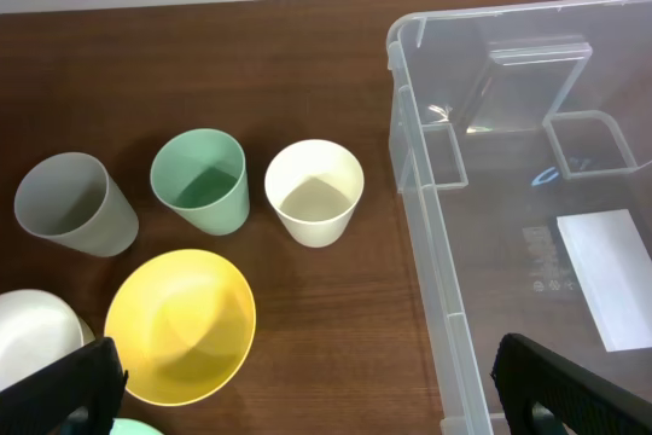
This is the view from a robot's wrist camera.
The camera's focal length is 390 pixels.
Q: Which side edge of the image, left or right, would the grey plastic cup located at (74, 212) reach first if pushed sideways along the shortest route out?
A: left
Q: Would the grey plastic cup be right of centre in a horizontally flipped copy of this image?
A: yes
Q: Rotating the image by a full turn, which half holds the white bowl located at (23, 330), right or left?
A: left
